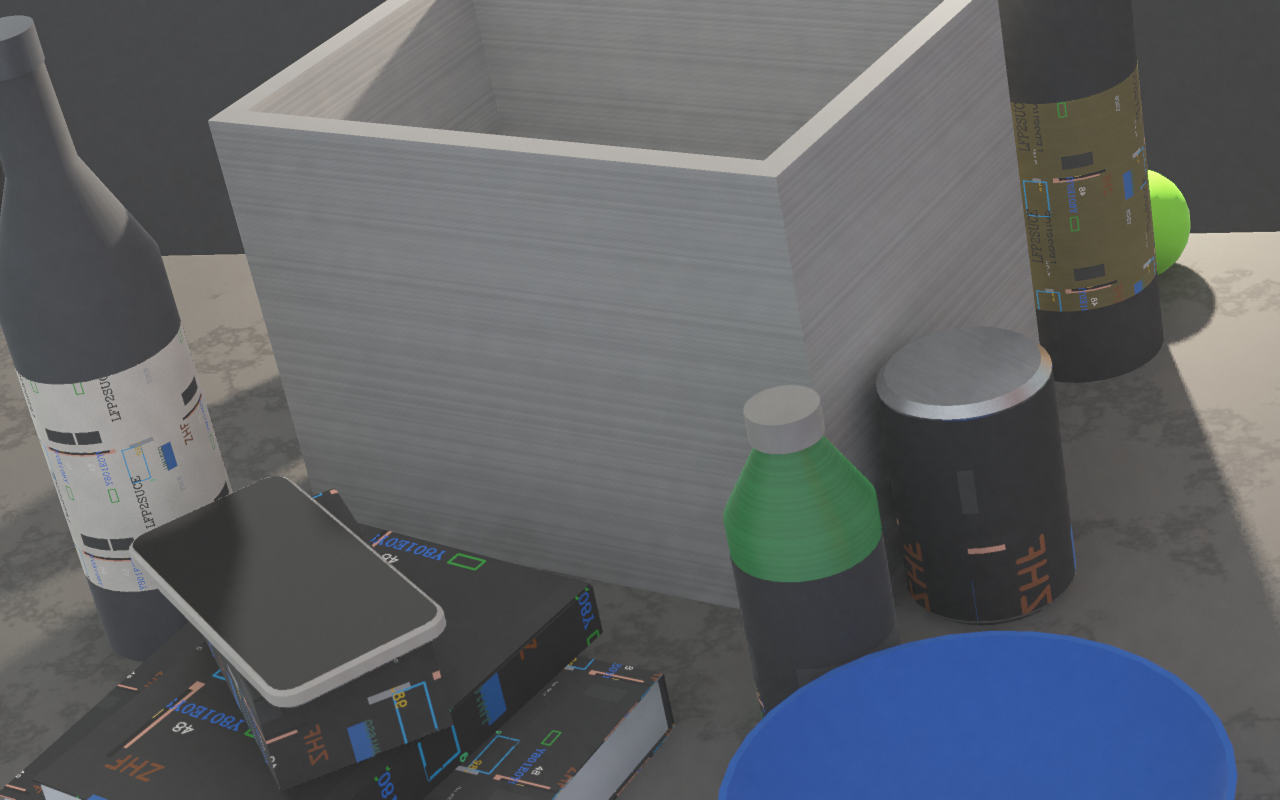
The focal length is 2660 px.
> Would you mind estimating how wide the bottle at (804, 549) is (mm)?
~60 millimetres.
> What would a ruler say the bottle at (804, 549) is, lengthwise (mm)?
~115 millimetres.
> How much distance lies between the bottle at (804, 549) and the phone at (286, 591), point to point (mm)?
~208 millimetres.
